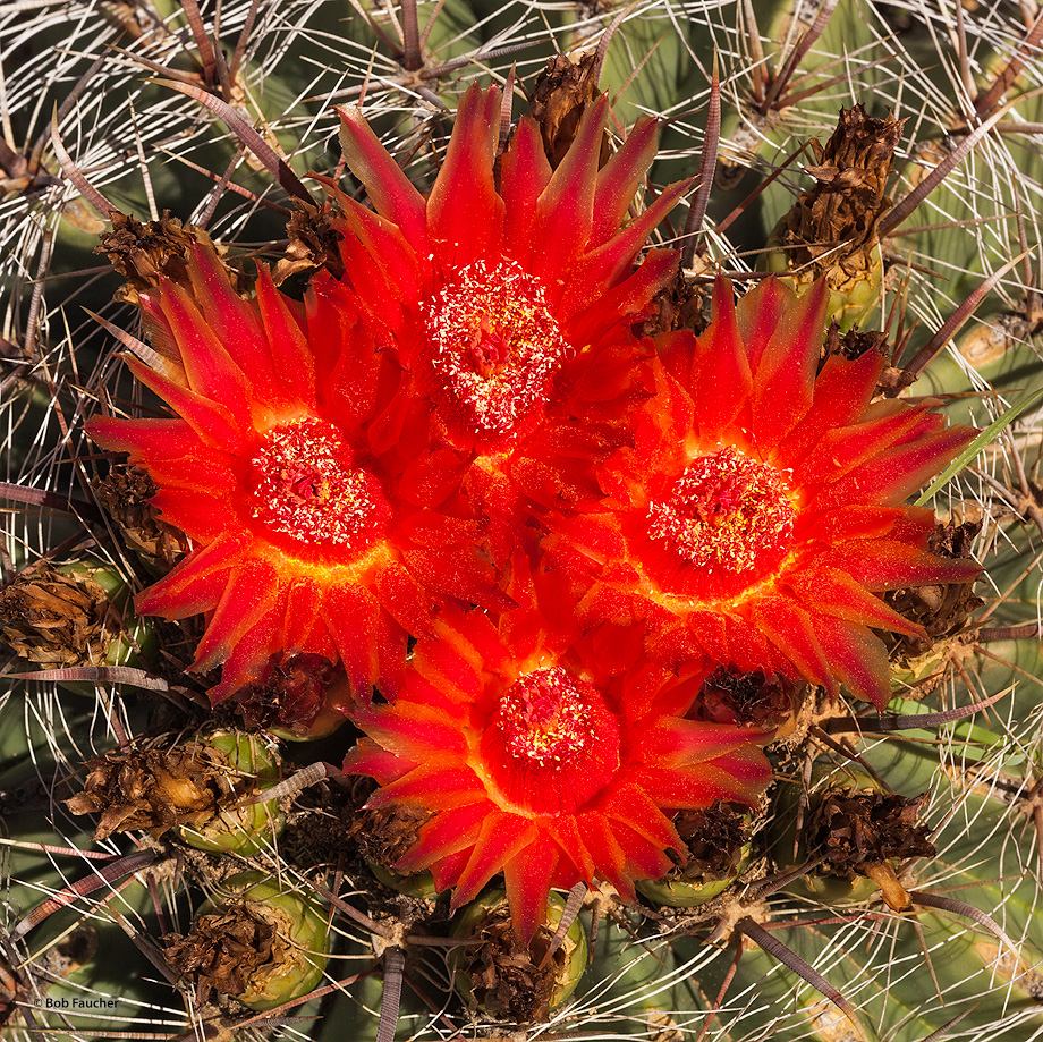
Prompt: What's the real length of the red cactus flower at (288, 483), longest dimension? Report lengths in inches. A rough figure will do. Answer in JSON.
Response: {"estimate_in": 2}

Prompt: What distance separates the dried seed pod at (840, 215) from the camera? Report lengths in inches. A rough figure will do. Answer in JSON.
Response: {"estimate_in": 8}

